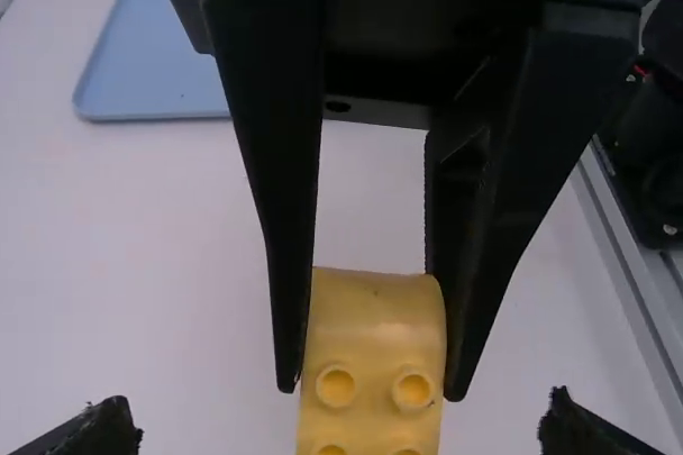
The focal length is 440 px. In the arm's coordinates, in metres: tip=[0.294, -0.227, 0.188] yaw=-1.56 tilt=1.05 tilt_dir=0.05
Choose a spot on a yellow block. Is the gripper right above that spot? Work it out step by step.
Yellow block: pixel (374, 374)
Spot straight below the gripper: (335, 423)
Offset right in the picture ≈ 0.009 m
Offset up in the picture ≈ 0.009 m
Picture right, in the arm's axes = (cos(yaw), sin(yaw)) = (cos(-1.56), sin(-1.56)) = (0.011, -1.000)
Picture up, in the arm's axes = (-sin(yaw), cos(yaw)) = (1.000, 0.011)
Move = offset right × picture right + offset up × picture up = 0.009 × (0.011, -1.000) + 0.009 × (1.000, 0.011) = (0.009, -0.009) m
Goal = tip + move = (0.294, -0.227) + (0.009, -0.009) = (0.303, -0.236) m
Length of the move = √(0.009² + (-0.009)²) = 0.013 m
Lined up (within 0.02 m)? 0.013 < 0.02, so yes
